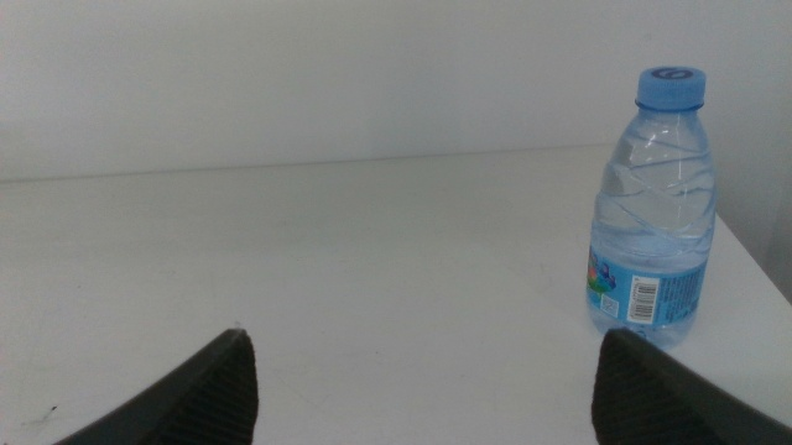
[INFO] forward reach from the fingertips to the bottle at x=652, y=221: 18.1cm.
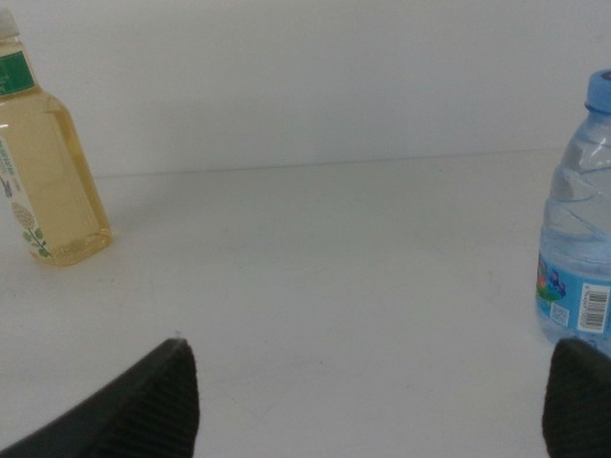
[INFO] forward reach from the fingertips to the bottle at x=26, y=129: 33.8cm.
